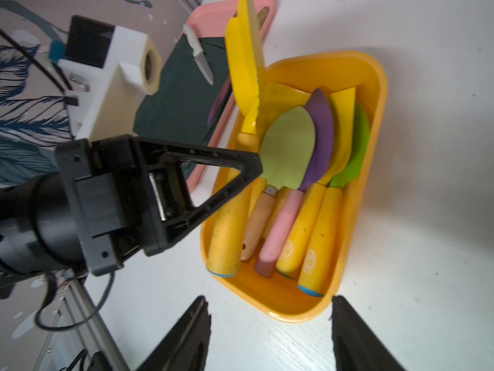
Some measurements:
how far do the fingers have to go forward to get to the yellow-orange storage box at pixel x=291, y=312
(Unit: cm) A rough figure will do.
5
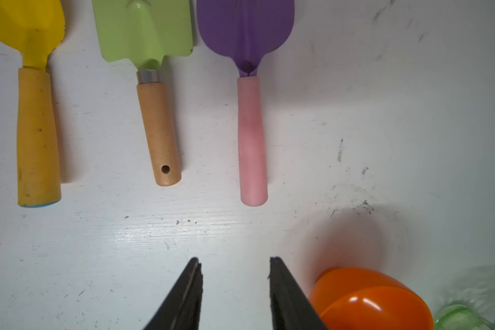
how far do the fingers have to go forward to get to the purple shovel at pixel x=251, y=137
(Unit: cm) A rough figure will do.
8
